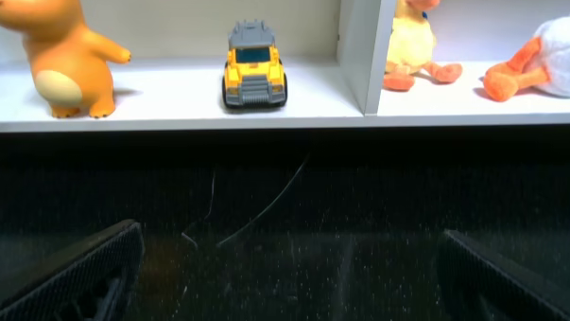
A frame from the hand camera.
**Question:** In this image, how far are the gripper's fingertips from the yellow plush duck at (417,32)?
**Answer:** It's 12.9 inches.

**Question:** What's the forward offset of the white plush duck at (544,61) from the fingertips along the tool axis?
**Answer:** 9.9 inches from the fingertips.

**Question:** How big is the sideways gap from the hand to the yellow truck at (254,65), and which way?
**Answer:** About 1.2 inches to the left.

